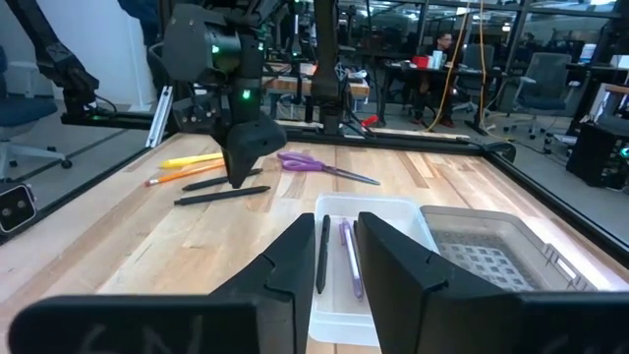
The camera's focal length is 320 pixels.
- the black pen at pixel column 243, row 192 distance from lens: 18.9 in
- the black pen at pixel column 243, row 192 left-right offset: 4.6 in to the left
